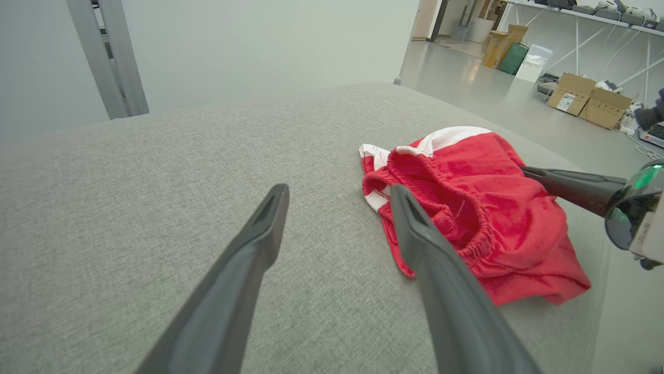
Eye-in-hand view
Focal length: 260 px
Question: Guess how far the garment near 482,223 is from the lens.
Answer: 18.2 centimeters.

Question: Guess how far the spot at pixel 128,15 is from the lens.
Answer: 44.7 centimeters.

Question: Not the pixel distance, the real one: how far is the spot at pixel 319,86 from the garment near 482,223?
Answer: 75.6 centimeters.

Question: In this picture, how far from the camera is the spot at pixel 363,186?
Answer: 22.4 centimeters.

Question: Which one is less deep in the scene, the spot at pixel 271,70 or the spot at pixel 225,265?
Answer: The spot at pixel 225,265.

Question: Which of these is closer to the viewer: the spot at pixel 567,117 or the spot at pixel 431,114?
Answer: The spot at pixel 431,114.

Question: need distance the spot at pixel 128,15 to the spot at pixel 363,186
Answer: 55.5 centimeters.

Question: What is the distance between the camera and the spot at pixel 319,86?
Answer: 84.1 centimeters.

